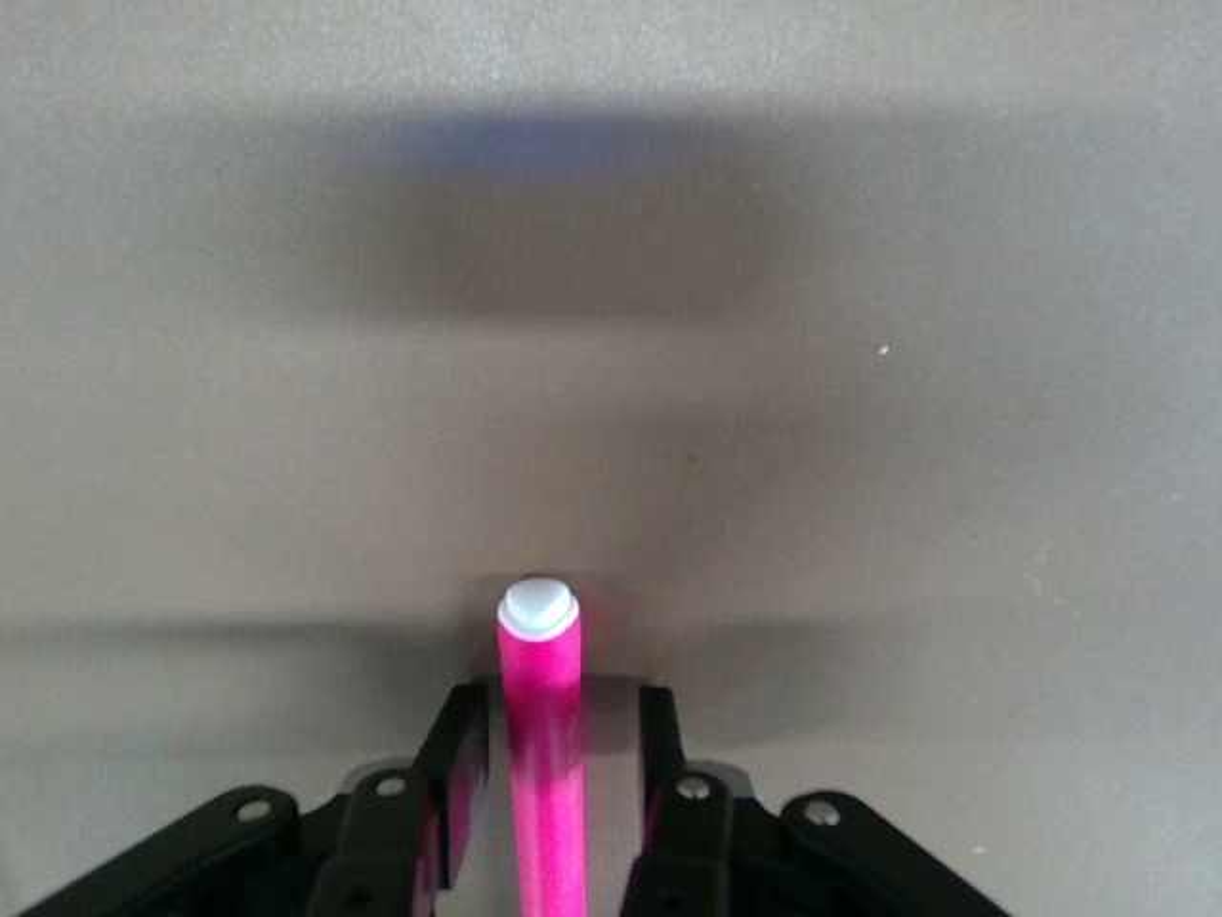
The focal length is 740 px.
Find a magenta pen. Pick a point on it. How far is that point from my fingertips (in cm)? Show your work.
Where the fingertips would meet: at (567, 730), depth ≈ 16.4 cm
Magenta pen: at (537, 616), depth ≈ 13.6 cm
Forward = object depth − fingertip depth = 13.6 − 16.4 = -2.8 cm
Right of the fingertips ≈ -0.4 cm
Down from the fingertips ≈ -3.1 cm
Distance = √(forward² + right² + down²) = √((-2.8)² + (-0.4)² + (-3.1)²) = 4.2 cm
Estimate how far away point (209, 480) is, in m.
0.136
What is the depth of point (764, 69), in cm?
11.2
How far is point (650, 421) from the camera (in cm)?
13.4
